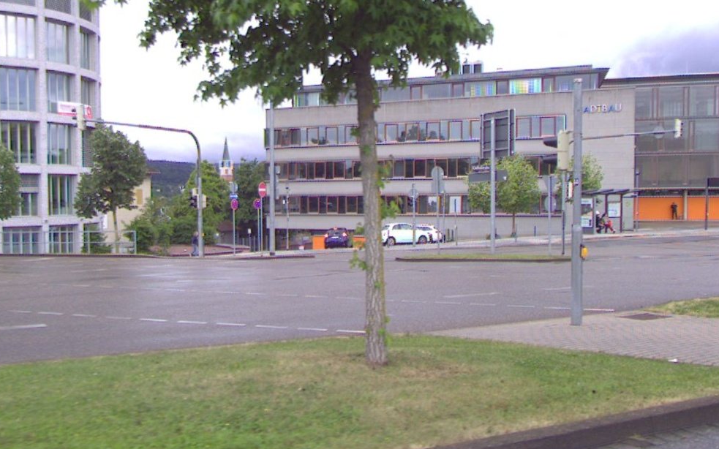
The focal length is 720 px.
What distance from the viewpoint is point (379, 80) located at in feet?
24.9

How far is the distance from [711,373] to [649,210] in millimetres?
74662

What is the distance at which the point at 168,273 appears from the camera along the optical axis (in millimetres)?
19129

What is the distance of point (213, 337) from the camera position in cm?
856

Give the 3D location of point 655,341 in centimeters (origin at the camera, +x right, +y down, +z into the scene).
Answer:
(344, 131, 894)

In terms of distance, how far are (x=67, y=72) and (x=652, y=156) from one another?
55971mm

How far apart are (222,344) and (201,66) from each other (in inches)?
119

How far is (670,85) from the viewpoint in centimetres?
7439

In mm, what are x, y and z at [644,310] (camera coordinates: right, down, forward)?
(4477, 1317, 12104)

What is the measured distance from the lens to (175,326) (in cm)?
1017

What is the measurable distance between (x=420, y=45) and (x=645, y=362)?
12.6ft

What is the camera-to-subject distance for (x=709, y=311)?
1201cm

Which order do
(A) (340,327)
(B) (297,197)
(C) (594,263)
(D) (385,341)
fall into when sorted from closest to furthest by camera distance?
1. (D) (385,341)
2. (A) (340,327)
3. (C) (594,263)
4. (B) (297,197)

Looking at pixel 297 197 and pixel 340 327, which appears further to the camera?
pixel 297 197

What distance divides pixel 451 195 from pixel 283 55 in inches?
2184

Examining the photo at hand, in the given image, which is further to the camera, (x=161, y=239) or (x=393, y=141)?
(x=393, y=141)

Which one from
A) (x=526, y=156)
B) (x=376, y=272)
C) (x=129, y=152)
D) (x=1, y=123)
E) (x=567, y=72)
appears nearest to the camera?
(x=376, y=272)

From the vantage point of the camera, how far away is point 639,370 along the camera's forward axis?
6.96 m

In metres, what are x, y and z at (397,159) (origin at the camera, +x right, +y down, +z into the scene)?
(3.36, -5.83, 68.39)

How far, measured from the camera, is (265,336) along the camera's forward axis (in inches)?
339

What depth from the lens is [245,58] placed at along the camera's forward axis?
6796 millimetres

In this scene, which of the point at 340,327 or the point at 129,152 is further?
the point at 129,152

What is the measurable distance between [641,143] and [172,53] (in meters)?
73.9
